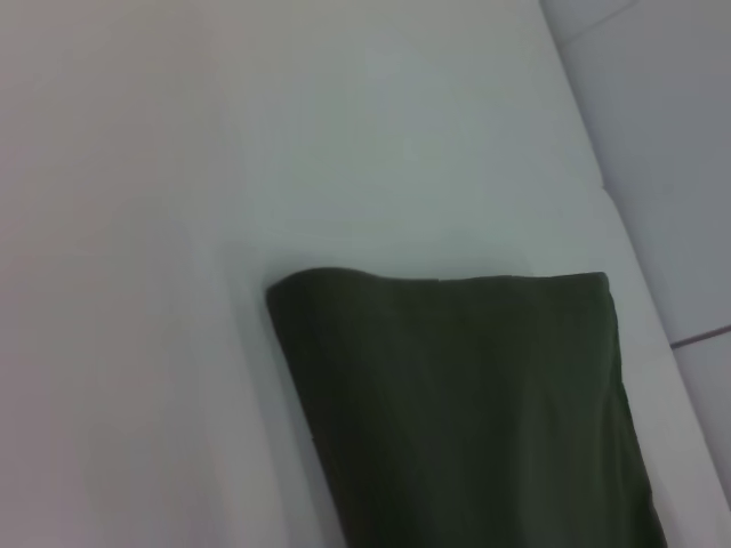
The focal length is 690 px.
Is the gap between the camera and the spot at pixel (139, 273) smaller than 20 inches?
yes
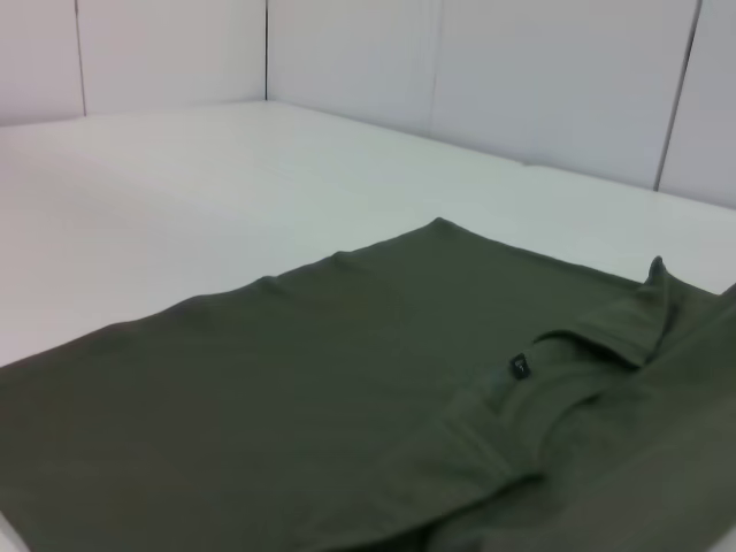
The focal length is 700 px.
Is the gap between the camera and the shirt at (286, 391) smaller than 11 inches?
no
